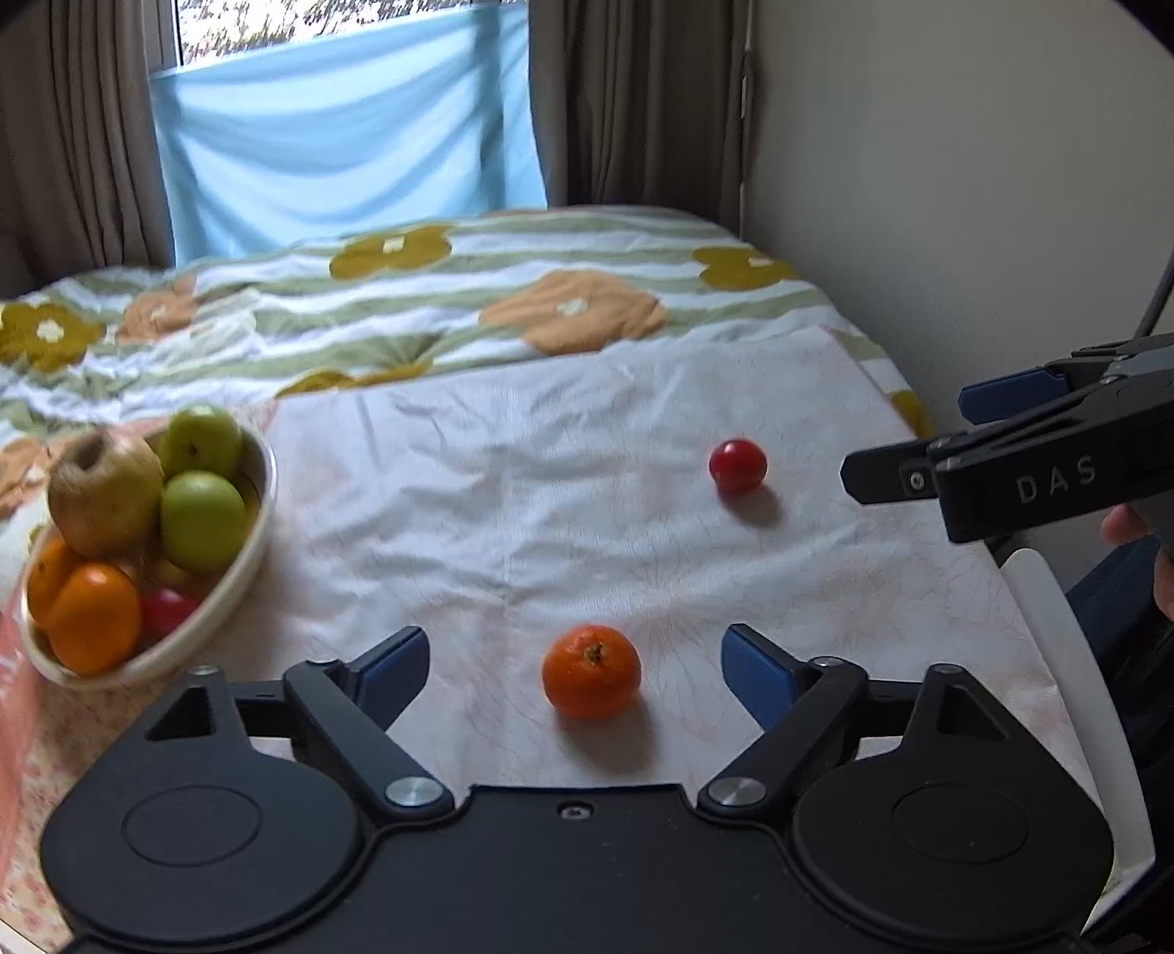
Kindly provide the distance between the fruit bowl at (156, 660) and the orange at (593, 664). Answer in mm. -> Looks like 194 millimetres.
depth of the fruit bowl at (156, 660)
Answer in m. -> That's 0.184 metres.
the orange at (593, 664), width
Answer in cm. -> About 3.8 centimetres.
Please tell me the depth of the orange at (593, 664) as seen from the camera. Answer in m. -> I'd say 0.199 metres.
